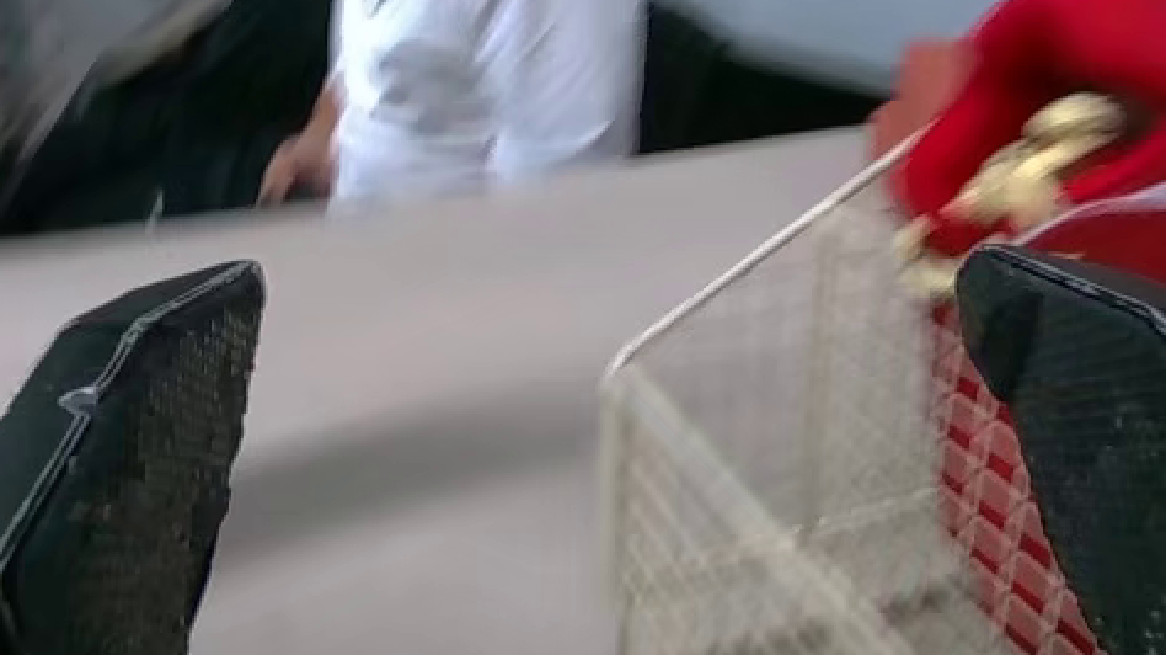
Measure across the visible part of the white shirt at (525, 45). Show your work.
Actual size ~ 30.8 cm
Opposite edges: (332, 52), (642, 41)
Size in the image = sqrt((642 - 332)**2 + (52 - 41)**2) = 310 px
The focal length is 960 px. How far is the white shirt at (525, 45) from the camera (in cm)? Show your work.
Depth = focal length * actual size / size in the image = 960 * 30.8 / 310 = 95.4 cm
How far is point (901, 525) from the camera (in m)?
0.294
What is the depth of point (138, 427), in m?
0.071
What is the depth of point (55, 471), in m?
0.061
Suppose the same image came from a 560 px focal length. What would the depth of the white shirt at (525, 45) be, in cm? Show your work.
Depth = focal length * actual size / size in the image = 560 * 30.8 / 310 = 55.6 cm
